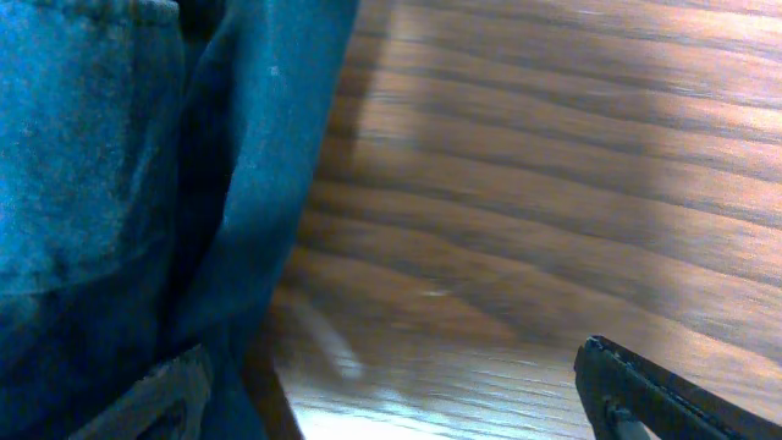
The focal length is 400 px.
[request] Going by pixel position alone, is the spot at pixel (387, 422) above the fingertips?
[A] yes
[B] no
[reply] [B] no
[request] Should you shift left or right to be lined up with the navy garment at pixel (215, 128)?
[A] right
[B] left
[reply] [B] left
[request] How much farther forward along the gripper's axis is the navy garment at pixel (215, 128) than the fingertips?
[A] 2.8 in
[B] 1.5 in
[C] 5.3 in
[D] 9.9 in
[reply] [B] 1.5 in
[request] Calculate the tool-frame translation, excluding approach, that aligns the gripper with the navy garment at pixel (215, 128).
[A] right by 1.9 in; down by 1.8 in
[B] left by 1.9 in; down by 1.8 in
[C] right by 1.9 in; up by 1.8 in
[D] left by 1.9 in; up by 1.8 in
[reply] [D] left by 1.9 in; up by 1.8 in
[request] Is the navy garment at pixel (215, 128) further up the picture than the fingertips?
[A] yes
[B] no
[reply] [A] yes
